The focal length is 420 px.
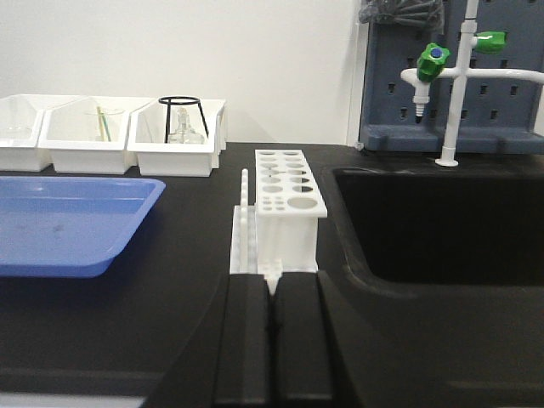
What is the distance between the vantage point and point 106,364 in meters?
0.35

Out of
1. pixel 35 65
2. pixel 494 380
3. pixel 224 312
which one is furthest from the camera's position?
pixel 35 65

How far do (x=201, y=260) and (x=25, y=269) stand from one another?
0.18 metres

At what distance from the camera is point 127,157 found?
78.8 cm

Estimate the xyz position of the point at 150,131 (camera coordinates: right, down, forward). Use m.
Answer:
(-0.242, -0.121, 0.837)

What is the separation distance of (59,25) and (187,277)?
78.5 cm

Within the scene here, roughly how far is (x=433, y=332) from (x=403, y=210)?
483 mm

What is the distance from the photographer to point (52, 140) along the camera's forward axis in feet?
2.48

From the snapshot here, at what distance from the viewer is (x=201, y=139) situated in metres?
0.86

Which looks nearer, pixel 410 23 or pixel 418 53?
pixel 410 23

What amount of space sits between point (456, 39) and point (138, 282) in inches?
32.75

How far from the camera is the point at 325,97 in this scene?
1.00 m

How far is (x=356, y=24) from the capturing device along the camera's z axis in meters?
0.94

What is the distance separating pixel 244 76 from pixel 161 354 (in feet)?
2.46

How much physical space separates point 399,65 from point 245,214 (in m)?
0.61

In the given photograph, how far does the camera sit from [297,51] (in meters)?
0.96

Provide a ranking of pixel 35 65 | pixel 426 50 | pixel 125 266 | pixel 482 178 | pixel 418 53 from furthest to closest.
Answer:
pixel 35 65 > pixel 418 53 > pixel 482 178 > pixel 426 50 > pixel 125 266

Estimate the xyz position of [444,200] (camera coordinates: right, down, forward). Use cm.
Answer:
(34.7, 1.7, 84.2)

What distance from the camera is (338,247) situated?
53.8 centimetres

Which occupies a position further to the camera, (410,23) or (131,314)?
(410,23)

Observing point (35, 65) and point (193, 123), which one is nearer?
point (193, 123)

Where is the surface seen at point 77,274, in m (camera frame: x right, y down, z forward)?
(-0.205, 0.088, 0.447)

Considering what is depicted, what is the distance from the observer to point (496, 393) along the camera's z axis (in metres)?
0.34
